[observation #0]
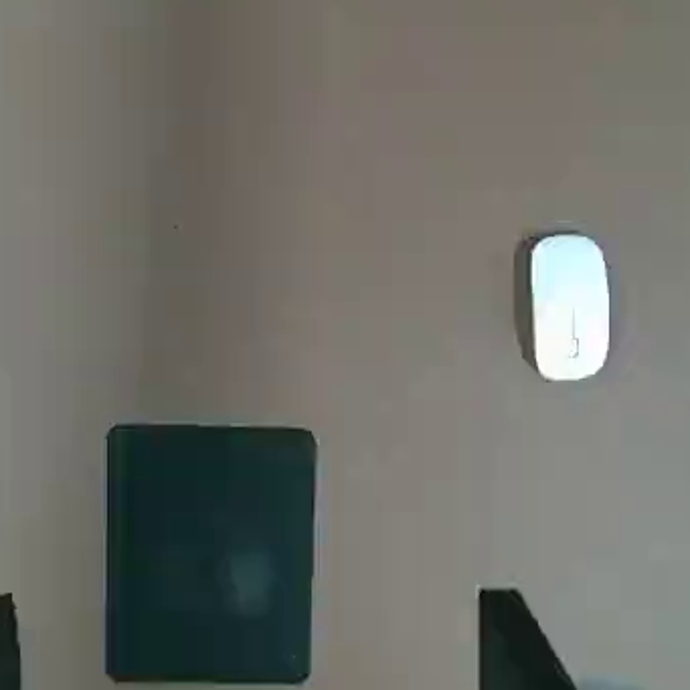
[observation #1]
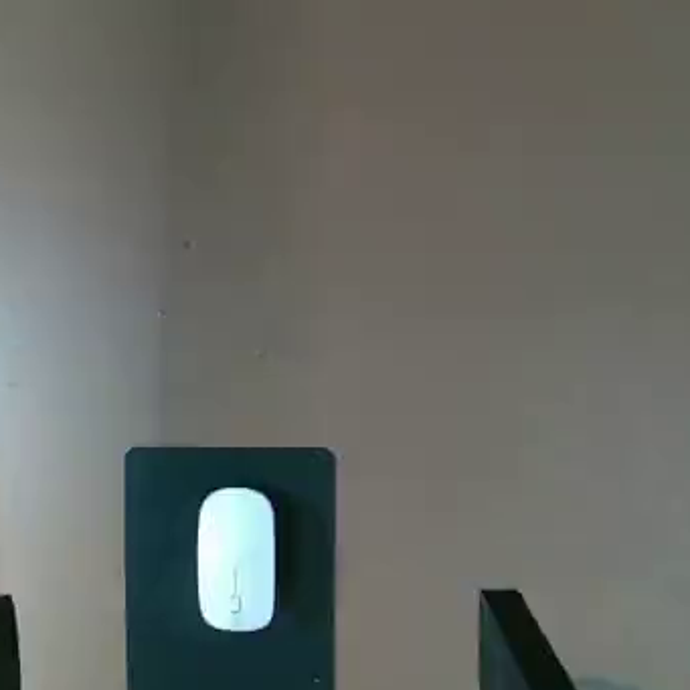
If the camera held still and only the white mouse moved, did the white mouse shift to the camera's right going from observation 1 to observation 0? Yes
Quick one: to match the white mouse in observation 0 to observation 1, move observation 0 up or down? Down
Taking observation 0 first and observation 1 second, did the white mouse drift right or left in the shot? Left
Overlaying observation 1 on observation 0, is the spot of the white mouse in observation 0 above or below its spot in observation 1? Above
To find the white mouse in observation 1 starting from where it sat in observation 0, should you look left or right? Left
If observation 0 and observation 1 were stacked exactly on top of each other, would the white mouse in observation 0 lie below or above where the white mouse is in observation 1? Above
